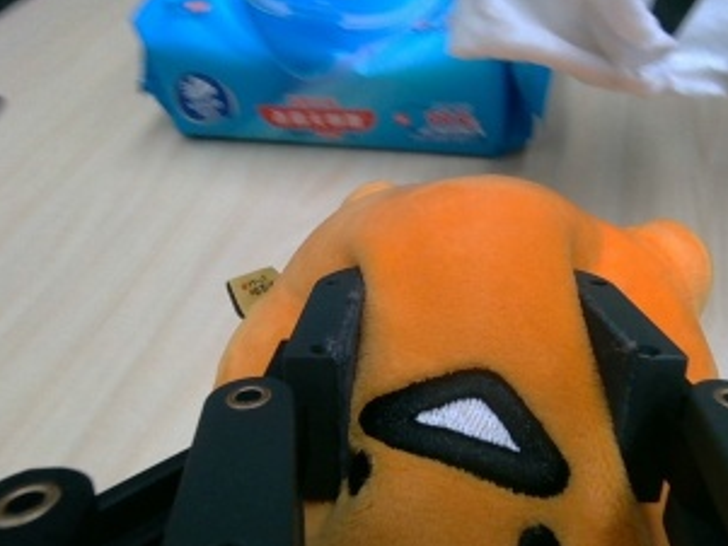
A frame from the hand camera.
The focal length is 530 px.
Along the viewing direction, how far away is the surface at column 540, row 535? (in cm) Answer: 7.1 centimetres
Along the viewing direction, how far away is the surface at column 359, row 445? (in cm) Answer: 8.0 centimetres
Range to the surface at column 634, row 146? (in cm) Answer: 25.7 centimetres
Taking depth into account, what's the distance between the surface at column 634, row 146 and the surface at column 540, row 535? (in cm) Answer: 24.1 centimetres
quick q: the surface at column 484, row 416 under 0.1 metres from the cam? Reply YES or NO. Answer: YES
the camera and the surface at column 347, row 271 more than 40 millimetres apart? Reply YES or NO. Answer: YES
